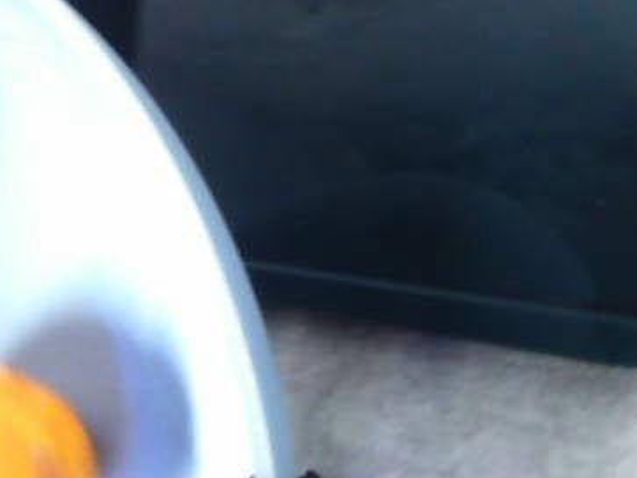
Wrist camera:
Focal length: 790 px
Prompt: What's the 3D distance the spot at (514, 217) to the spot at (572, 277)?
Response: 20 mm

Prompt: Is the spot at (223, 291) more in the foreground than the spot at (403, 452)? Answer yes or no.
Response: yes

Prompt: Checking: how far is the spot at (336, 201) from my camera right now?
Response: 219 mm

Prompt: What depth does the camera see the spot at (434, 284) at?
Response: 200 mm

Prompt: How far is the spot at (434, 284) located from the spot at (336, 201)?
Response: 38 mm

